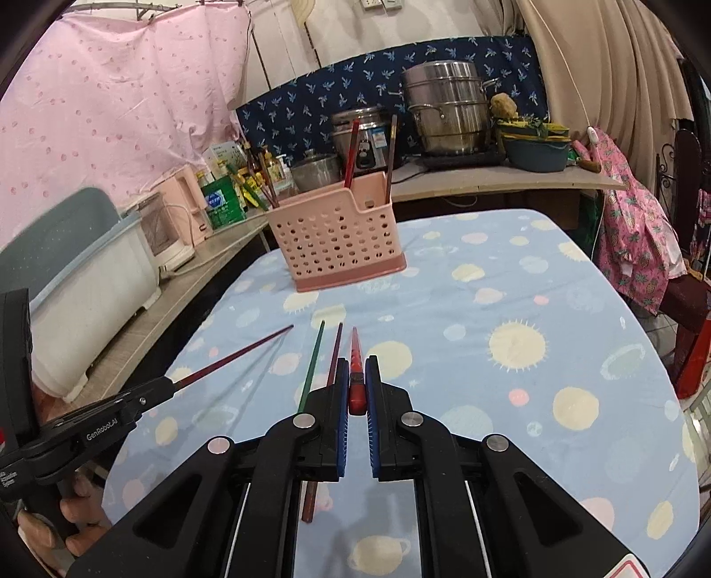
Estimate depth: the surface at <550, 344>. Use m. 0.230 meters
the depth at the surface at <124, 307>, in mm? 385 millimeters
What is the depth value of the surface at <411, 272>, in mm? 412 millimeters
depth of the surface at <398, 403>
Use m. 0.089 meters
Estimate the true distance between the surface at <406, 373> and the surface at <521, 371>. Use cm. 11.4 centimeters
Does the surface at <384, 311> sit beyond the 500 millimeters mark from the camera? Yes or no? No
